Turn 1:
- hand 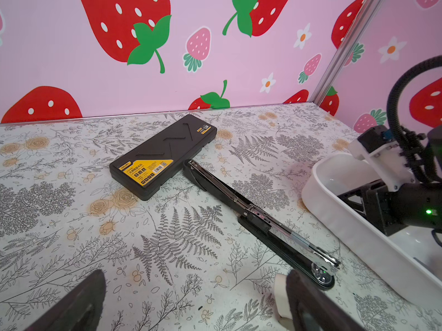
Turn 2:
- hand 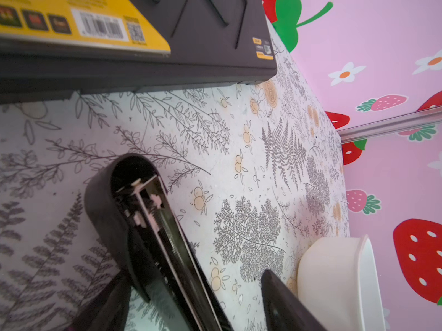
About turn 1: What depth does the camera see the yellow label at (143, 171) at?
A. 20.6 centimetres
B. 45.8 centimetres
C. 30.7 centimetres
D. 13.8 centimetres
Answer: C
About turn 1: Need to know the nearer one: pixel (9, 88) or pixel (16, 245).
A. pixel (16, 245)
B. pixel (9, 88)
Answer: A
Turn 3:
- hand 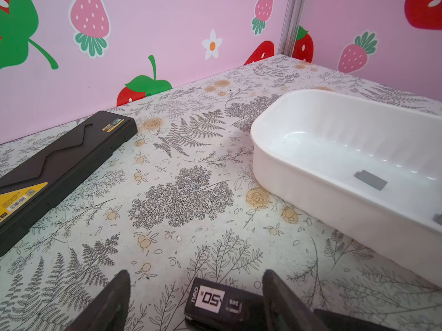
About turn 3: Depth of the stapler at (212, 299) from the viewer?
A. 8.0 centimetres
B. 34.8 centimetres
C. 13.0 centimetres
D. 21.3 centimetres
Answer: C
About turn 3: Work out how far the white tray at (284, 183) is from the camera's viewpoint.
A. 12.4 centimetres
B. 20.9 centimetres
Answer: B
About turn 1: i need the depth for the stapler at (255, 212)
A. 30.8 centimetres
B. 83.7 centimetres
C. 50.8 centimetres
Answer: A
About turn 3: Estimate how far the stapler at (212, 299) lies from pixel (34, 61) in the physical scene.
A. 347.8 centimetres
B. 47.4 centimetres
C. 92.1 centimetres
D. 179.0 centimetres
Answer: B
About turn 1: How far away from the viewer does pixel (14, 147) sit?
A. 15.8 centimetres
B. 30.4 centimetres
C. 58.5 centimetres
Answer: B
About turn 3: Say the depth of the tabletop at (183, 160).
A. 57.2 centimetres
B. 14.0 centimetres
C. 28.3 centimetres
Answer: C
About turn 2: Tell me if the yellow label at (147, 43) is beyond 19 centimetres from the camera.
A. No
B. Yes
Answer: A
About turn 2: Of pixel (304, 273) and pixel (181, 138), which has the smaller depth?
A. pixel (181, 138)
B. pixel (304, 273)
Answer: A
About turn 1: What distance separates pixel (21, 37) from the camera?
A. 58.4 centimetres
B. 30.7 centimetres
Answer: B
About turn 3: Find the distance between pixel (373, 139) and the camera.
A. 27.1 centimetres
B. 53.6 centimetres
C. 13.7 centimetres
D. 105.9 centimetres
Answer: A
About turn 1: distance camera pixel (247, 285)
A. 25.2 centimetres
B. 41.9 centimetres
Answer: A
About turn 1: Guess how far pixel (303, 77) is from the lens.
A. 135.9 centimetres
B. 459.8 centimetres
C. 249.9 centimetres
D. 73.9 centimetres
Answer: D
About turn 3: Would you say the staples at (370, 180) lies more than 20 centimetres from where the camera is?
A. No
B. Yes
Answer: B
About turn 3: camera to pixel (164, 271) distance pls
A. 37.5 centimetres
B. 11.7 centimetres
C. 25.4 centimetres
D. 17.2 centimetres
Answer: D
